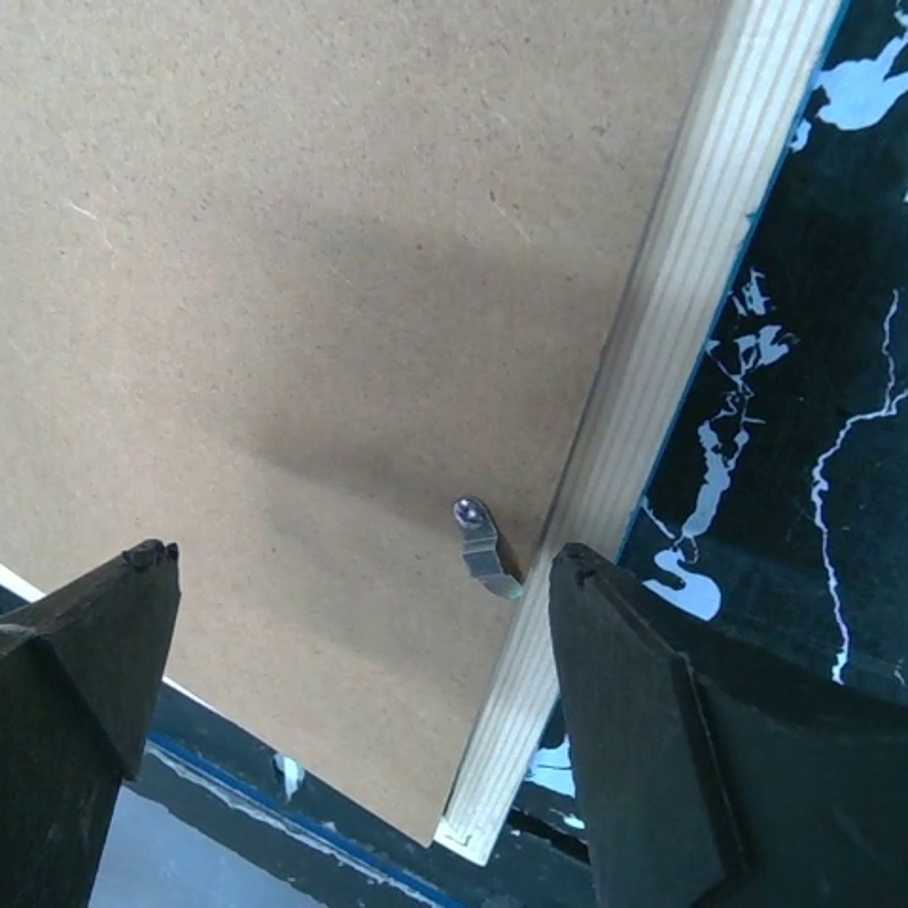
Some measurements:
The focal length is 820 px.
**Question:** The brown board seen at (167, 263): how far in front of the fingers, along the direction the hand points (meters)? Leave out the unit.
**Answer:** 0.050

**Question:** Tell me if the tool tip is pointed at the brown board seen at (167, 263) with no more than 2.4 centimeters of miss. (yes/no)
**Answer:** no

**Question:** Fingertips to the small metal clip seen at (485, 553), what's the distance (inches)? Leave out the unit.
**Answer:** 1.0

